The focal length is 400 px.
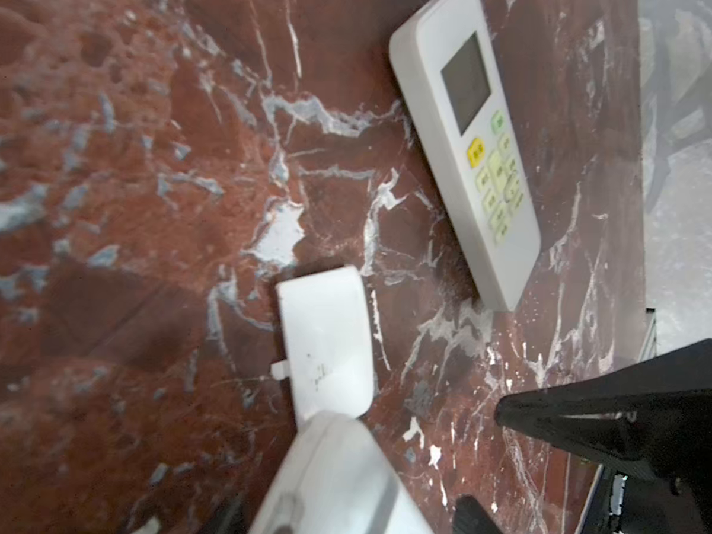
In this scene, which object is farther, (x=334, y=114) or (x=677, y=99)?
(x=677, y=99)

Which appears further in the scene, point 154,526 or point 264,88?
point 264,88

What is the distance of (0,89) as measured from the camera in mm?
75

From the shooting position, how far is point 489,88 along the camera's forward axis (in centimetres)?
17.8

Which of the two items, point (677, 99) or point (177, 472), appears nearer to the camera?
point (177, 472)

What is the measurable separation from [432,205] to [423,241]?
0.016m

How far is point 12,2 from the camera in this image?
7.6cm

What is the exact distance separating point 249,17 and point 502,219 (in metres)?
0.131

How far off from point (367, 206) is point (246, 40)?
0.202 feet

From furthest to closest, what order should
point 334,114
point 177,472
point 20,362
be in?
point 334,114
point 177,472
point 20,362

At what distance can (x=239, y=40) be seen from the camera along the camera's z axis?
11.0cm

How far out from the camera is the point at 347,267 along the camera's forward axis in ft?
0.434

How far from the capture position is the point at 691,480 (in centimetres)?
14.9

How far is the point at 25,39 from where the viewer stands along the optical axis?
7.7cm

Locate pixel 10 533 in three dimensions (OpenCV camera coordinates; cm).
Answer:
(-6.7, 4.8, 7.3)

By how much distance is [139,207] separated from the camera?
0.300 feet

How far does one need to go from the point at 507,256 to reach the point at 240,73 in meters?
0.141

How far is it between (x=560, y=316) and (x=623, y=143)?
24.7cm

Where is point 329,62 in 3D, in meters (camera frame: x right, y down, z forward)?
(-0.009, -0.062, 0.134)

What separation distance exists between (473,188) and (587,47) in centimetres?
25.9

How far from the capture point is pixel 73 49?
3.27 inches

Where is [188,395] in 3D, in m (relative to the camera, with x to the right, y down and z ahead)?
(-0.042, 0.031, 0.099)

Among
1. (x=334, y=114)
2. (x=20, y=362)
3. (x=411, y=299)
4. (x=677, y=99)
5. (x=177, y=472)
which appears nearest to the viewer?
(x=20, y=362)
